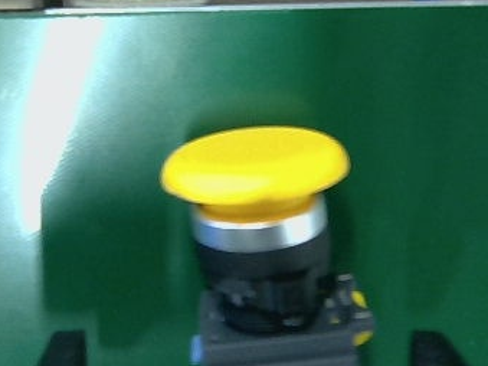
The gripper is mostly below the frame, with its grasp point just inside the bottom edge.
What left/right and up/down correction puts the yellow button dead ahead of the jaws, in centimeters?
Right: 0.1cm; up: 4.6cm

